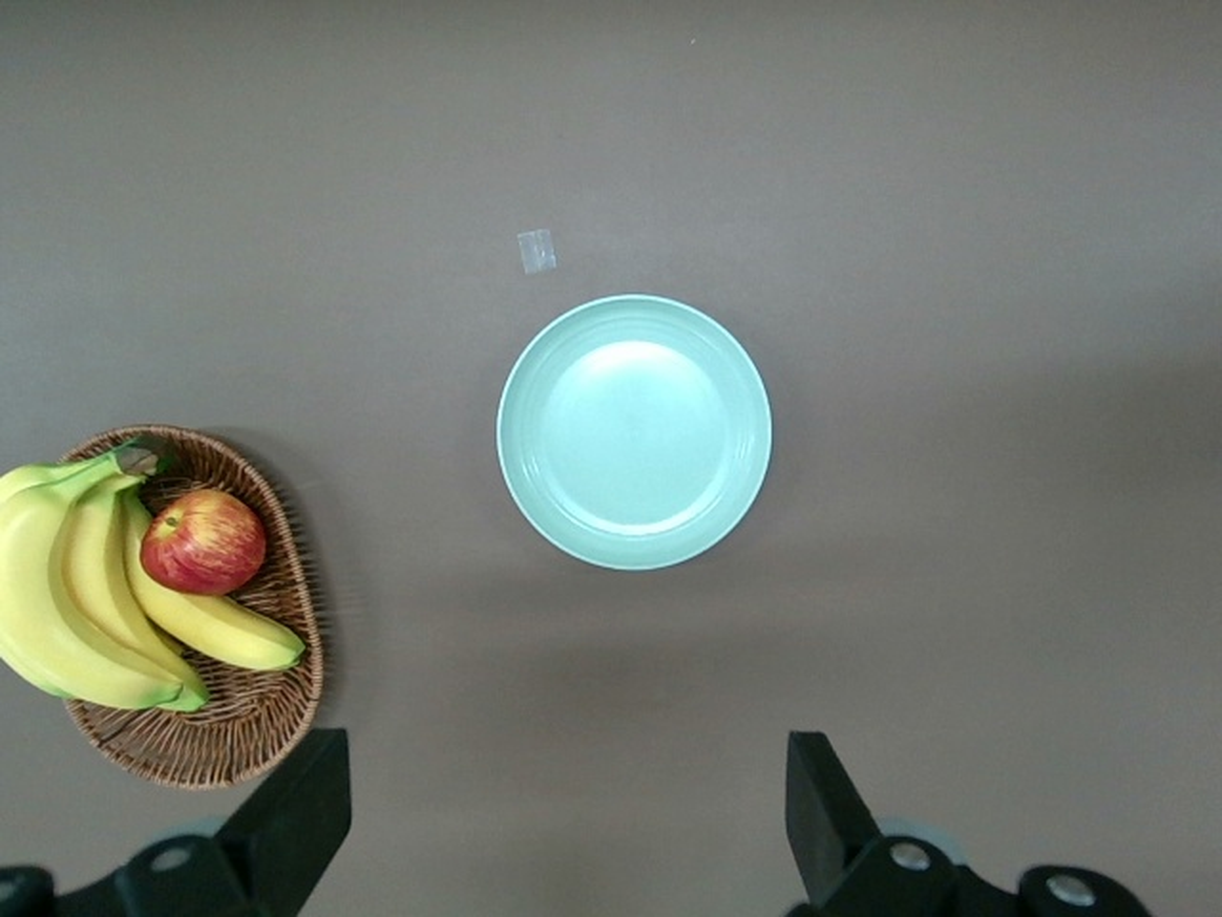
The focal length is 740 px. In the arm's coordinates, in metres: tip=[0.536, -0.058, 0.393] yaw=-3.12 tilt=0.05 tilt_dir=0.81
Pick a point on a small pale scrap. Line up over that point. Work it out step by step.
Small pale scrap: at (537, 249)
Where the gripper would land: (622, 485)
Error right in the image ~ -0.061 m
Error up in the image ~ 0.175 m
Image right, in the arm's axes = (cos(yaw), sin(yaw)) = (cos(-3.12), sin(-3.12)) = (-1.000, -0.022)
Image up, in the arm's axes = (-sin(yaw), cos(yaw)) = (0.022, -1.000)
Move = error right * image right + error up * image up = -0.061 * (-1.000, -0.022) + 0.175 * (0.022, -1.000) = (0.065, -0.174) m
New position = tip + move = (0.536, -0.058) + (0.065, -0.174) = (0.601, -0.232) m
Length of the move = sqrt(0.065**2 + (-0.174)**2) = 0.186 m
Lined up already (within 0.02 m)? 0.186 >= 0.02, so no
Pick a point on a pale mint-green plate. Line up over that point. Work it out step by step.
Pale mint-green plate: at (634, 428)
Where the gripper would land: (622, 485)
Error right in the image ~ 0.010 m
Error up in the image ~ 0.042 m
Image right, in the arm's axes = (cos(yaw), sin(yaw)) = (cos(-3.12), sin(-3.12)) = (-1.000, -0.022)
Image up, in the arm's axes = (-sin(yaw), cos(yaw)) = (0.022, -1.000)
Move = error right * image right + error up * image up = 0.010 * (-1.000, -0.022) + 0.042 * (0.022, -1.000) = (-0.009, -0.042) m
New position = tip + move = (0.536, -0.058) + (-0.009, -0.042) = (0.527, -0.100) m
Length of the move = sqrt((-0.009)**2 + (-0.042)**2) = 0.043 m
Lined up already (within 0.02 m)? 0.043 >= 0.02, so no
